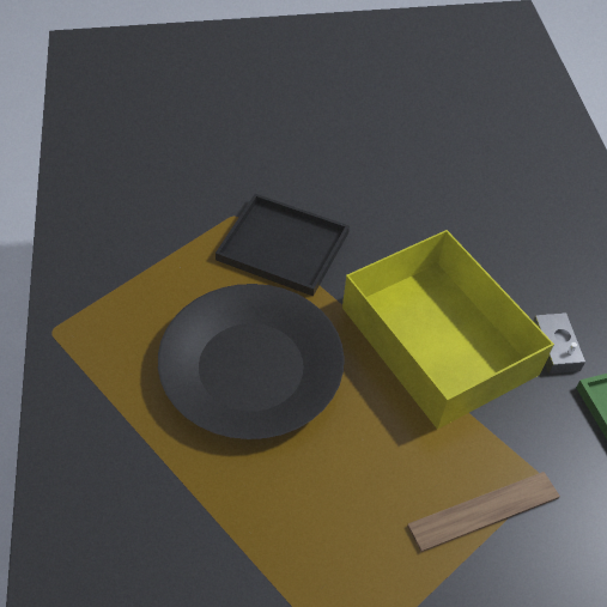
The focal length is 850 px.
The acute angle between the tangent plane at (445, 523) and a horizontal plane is 0°.
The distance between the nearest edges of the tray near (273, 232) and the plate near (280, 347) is 0.024 metres.
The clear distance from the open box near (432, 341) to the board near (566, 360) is 0.011 metres.
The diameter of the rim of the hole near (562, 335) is 0.019 metres.
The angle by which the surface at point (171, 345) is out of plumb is 63°.
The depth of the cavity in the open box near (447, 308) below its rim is 0.060 metres.
